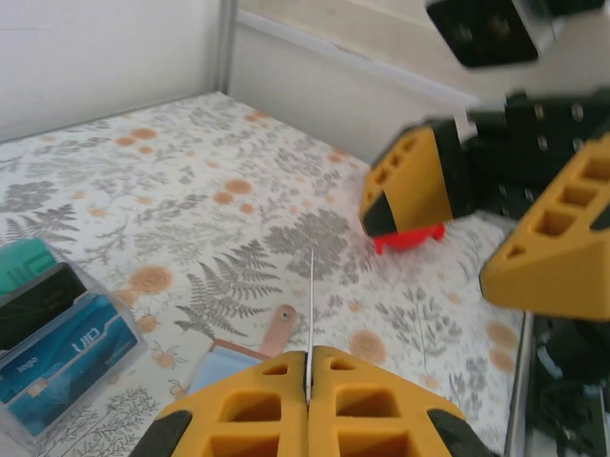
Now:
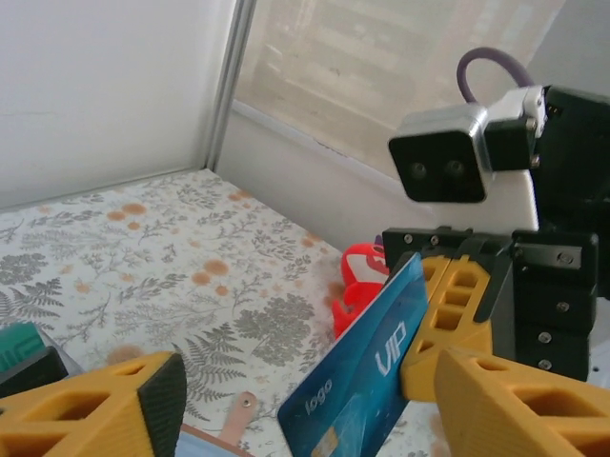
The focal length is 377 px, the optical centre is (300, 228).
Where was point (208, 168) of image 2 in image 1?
[219, 91]
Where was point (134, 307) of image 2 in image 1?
[155, 229]
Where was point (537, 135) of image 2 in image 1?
moved
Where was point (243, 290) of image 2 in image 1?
[270, 208]
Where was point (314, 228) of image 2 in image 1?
[339, 145]
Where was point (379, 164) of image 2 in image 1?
[410, 63]
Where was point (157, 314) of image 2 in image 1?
[180, 234]
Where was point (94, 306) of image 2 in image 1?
[112, 229]
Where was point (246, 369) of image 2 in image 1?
[281, 285]
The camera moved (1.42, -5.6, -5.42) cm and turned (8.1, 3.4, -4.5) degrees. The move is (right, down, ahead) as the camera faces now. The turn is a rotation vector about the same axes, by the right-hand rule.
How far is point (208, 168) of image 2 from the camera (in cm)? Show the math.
In image 1: (219, 91)
Lens distortion: small
With the camera's turn undone = (219, 91) rotated by (-8.1, -3.4, 4.5) degrees = (208, 141)
Shift in y = 141 - 168 = -27 px
Pixels from centre = 141 - 228 = -87 px
Depth = (focal length * move down - pixels from centre * move ahead) / shift = (377 * (-5.6) - (-87) * (-5.42)) / (-27) = (-2111.2 - 471.54) / (-27) = -2582.74 / (-27) = 95.7 cm
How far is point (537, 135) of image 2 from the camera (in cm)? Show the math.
In image 1: it moved, so can't triangulate
Depth: about 17.0 cm
